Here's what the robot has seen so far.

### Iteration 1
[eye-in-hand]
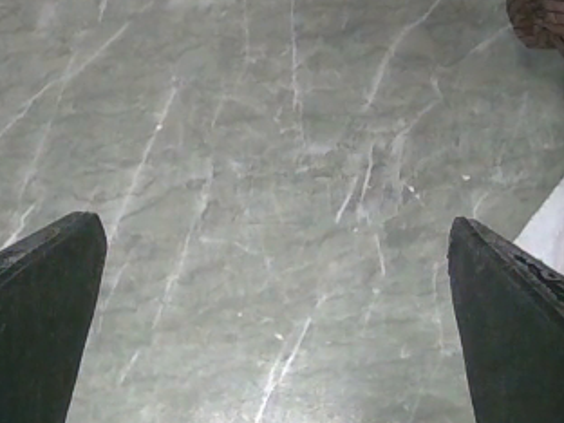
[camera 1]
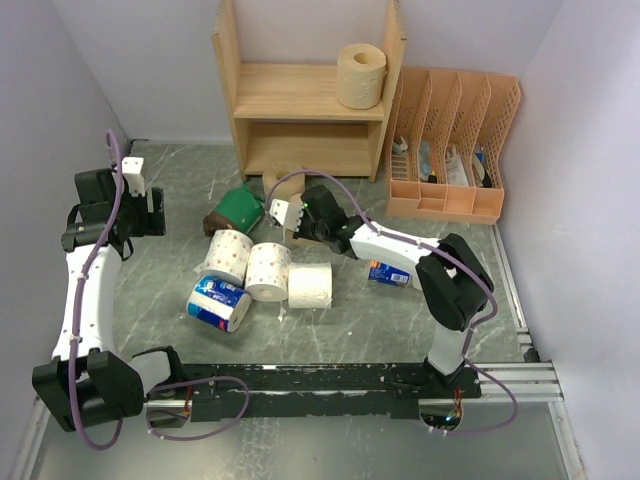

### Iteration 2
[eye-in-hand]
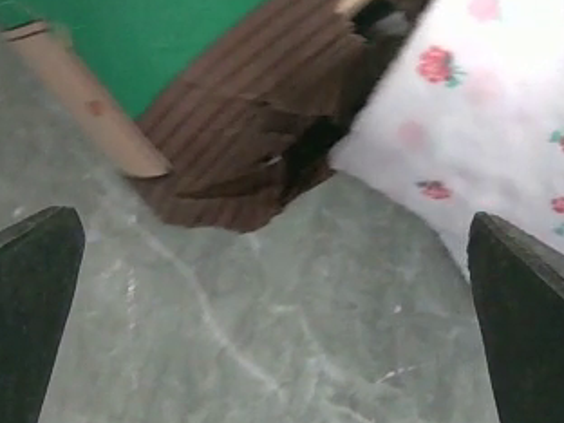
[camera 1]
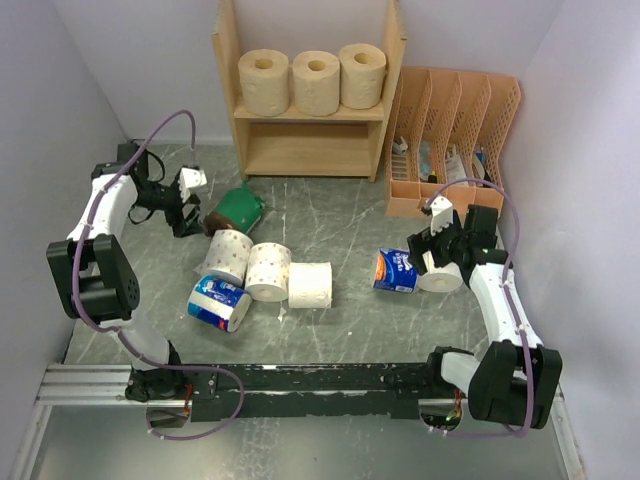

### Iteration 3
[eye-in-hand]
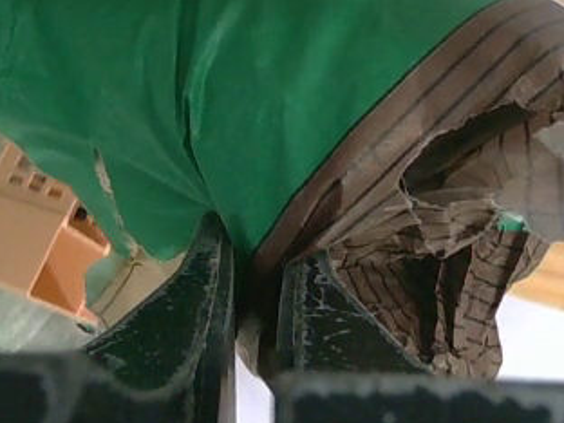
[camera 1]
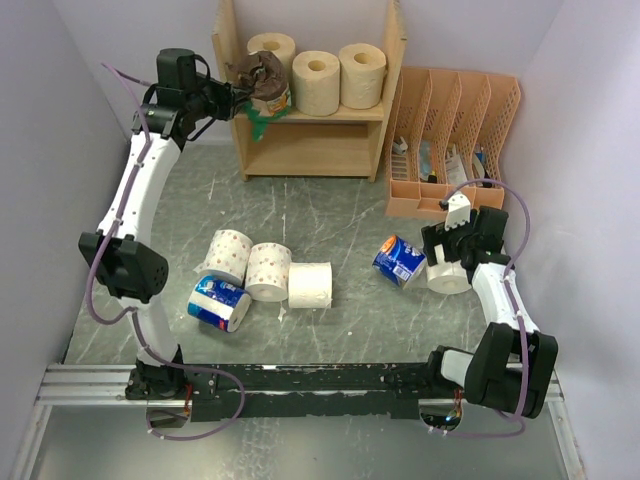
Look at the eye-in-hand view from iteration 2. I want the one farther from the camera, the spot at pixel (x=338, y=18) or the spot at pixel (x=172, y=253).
spot at pixel (x=172, y=253)

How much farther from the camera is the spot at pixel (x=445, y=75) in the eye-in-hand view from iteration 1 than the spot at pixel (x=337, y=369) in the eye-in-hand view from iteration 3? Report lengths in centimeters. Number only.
25.9

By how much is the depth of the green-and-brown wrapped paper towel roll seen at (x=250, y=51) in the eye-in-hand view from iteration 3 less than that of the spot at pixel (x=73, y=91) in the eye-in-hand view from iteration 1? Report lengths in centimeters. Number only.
22.8

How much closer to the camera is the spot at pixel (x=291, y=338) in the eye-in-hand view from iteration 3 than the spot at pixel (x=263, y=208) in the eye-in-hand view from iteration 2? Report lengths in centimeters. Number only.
13.3

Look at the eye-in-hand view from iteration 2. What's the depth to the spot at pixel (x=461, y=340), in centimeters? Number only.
28.7

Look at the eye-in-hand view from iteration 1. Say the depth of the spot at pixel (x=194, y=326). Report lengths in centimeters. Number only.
35.8

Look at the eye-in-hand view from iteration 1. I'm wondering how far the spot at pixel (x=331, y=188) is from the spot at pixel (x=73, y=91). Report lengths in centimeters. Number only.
13.7

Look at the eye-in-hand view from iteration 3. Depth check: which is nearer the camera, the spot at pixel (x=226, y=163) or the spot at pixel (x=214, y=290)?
spot at pixel (x=214, y=290)

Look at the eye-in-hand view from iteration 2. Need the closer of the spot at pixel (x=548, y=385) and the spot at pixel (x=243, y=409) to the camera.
spot at pixel (x=548, y=385)

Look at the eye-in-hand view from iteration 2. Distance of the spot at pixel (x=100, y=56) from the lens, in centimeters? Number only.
19.3

